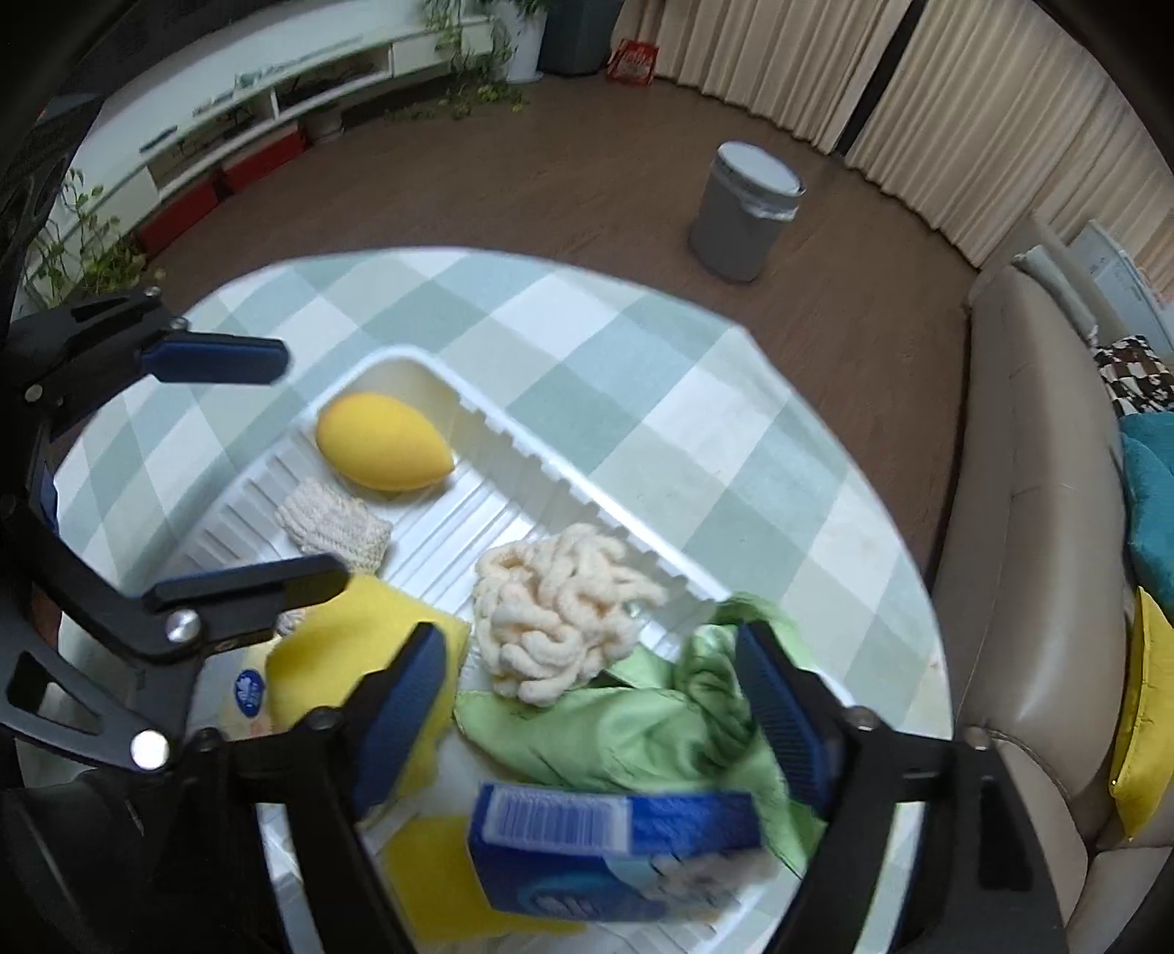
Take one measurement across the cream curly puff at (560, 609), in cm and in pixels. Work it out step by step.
Actual span ≈ 5.3 cm
Edges: (476, 647), (643, 573)
Span in pixels = √((643 − 476)² + (647 − 573)²) = 183 px
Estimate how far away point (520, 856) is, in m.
0.083
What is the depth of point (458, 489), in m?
0.190
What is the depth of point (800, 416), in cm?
23.2
